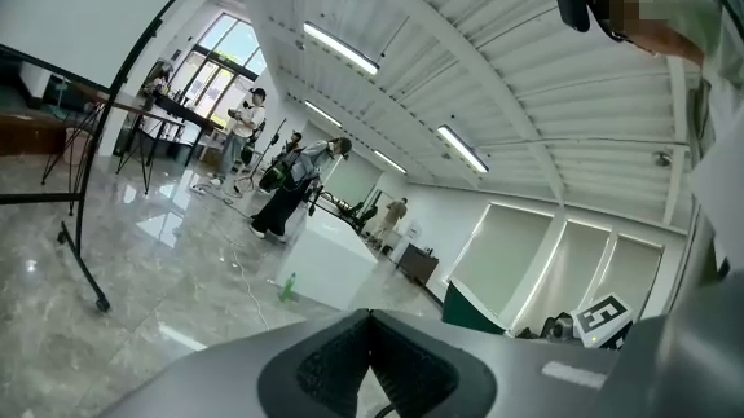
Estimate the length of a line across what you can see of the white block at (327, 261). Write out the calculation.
Actual span ≈ 69.6 cm
Opposite edges: (294, 242), (364, 282)
Span in pixels = sqrt((364 - 294)^2 + (282 - 242)^2) = 81 px
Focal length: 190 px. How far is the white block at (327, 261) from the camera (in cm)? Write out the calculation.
Distance = focal length * actual span / span in pixels = 190 * 69.6 / 81 = 163.3 cm
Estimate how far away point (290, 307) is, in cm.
131.9
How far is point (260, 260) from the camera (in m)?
1.676
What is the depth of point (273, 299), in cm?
128.8
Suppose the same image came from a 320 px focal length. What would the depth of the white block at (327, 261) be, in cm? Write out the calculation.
Distance = focal length * actual span / span in pixels = 320 * 69.6 / 81 = 275.0 cm
